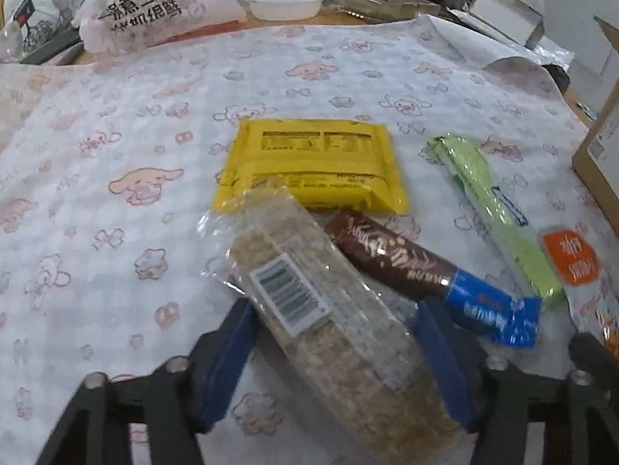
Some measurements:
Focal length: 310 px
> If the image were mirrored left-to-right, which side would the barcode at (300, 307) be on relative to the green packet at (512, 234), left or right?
right
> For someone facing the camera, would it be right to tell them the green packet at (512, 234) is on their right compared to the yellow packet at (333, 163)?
no
